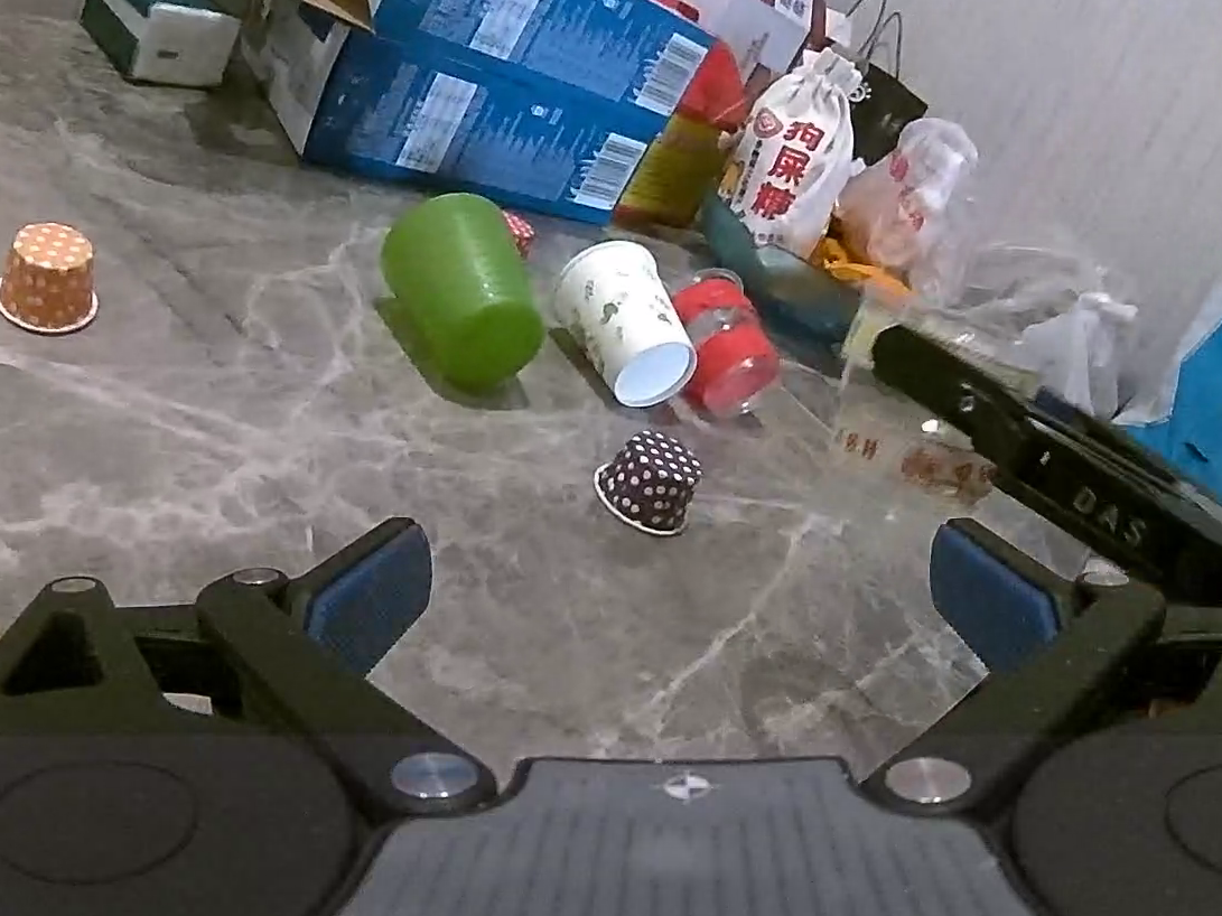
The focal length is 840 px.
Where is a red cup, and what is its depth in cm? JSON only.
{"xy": [730, 345], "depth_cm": 51.2}
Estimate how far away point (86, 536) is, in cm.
20.8
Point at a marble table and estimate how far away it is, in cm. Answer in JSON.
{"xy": [120, 440], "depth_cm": 24.9}
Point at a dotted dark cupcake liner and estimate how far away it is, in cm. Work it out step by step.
Position in the image: (652, 482)
Edges: (627, 525), (671, 437)
Apparent size = sqrt((671 - 627)^2 + (525 - 437)^2) = 98 px
Actual size: about 4.8 cm
Depth = focal length * actual size / apparent size = 840 * 4.8 / 98 = 41.1 cm
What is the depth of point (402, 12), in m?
0.51
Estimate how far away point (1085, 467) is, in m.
0.18
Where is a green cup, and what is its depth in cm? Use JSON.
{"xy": [462, 289], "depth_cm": 38.8}
